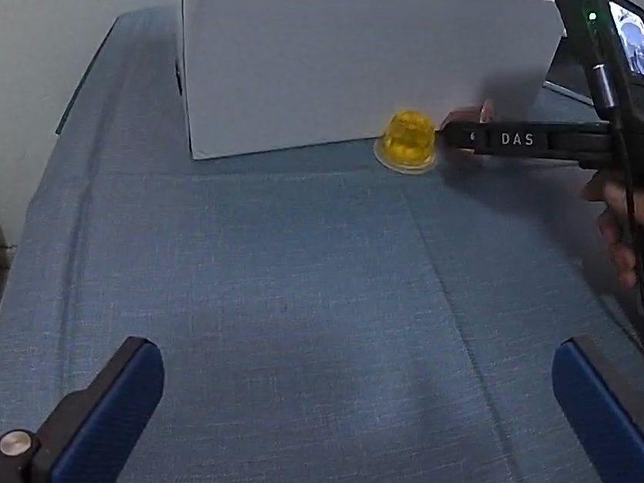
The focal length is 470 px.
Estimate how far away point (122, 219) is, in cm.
25.7
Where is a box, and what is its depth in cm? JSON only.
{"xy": [363, 64], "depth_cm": 29.7}
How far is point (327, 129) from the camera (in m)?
0.33
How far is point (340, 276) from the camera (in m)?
0.26
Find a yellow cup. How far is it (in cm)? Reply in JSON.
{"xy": [407, 141], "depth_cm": 32.6}
